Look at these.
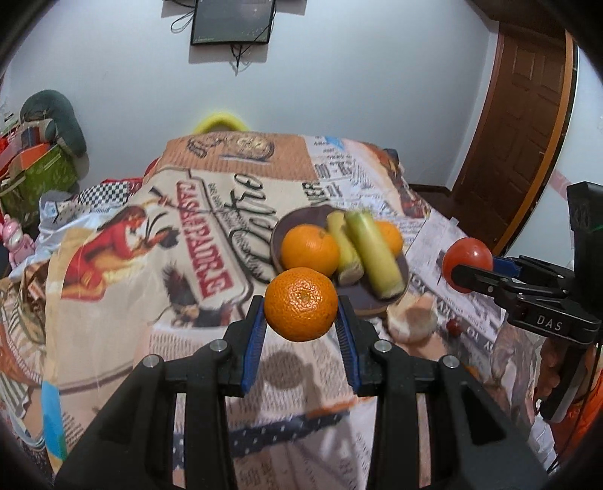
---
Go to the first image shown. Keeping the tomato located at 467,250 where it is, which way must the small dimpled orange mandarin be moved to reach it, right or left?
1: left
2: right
2
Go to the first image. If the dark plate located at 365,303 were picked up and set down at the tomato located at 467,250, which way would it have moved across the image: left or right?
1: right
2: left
1
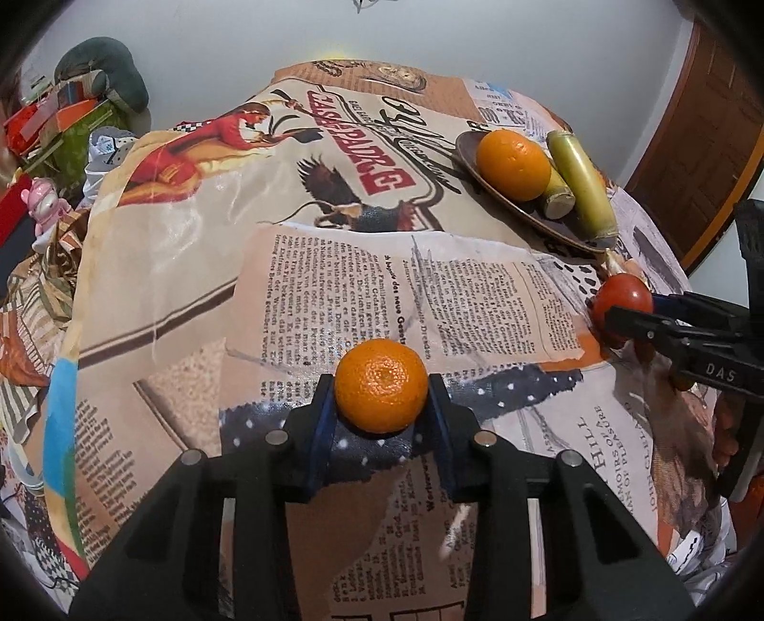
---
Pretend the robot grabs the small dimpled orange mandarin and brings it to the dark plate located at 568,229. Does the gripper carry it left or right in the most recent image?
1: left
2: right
2
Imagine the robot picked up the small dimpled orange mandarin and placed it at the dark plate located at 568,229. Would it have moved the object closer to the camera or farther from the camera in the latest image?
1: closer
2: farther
2
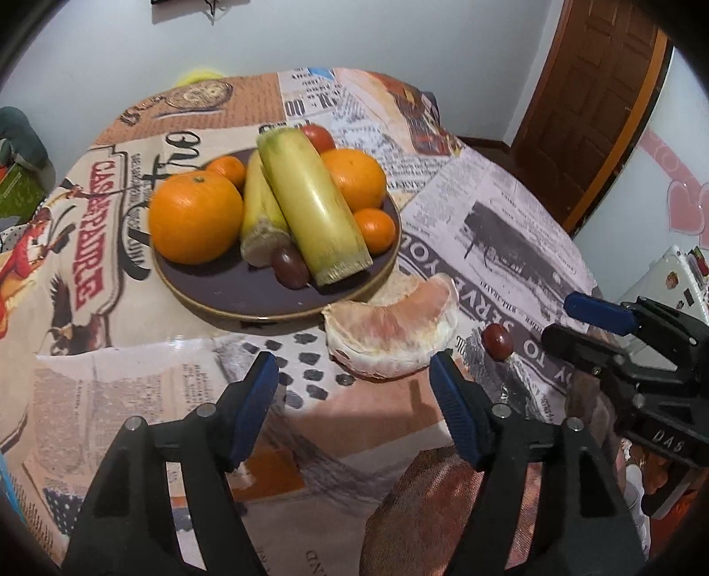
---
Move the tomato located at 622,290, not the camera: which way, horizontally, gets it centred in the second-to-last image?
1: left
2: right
1
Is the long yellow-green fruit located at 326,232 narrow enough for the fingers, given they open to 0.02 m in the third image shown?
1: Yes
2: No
2
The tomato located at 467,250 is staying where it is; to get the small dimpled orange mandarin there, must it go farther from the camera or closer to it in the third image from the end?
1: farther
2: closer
1
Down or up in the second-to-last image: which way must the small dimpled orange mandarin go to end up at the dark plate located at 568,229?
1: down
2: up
2
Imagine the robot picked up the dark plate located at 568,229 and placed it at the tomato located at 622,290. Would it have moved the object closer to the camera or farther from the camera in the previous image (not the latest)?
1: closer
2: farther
1
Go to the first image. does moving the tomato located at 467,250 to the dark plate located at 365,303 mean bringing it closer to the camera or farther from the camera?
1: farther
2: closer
1
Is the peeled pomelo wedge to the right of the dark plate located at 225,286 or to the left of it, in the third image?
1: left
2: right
2
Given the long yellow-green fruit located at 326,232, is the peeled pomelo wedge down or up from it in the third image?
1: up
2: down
2
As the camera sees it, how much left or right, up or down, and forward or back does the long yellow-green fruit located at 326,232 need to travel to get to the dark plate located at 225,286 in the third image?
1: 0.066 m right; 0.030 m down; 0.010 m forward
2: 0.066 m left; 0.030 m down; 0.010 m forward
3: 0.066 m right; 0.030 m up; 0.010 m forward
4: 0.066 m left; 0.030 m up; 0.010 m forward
2
